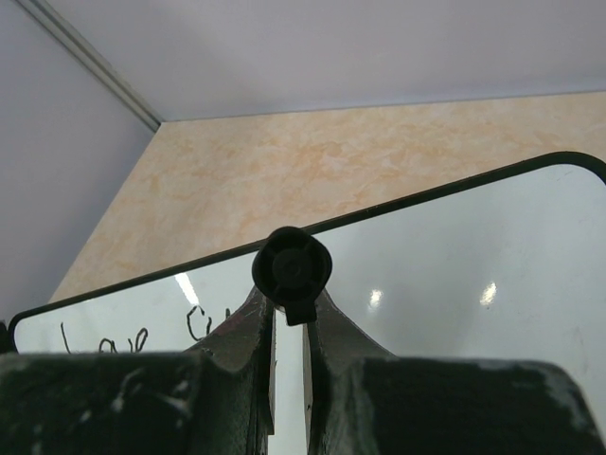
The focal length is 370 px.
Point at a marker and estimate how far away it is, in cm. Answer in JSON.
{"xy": [292, 270], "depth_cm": 8.4}
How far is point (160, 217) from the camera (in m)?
0.648
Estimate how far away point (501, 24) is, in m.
0.400
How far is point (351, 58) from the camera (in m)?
0.511
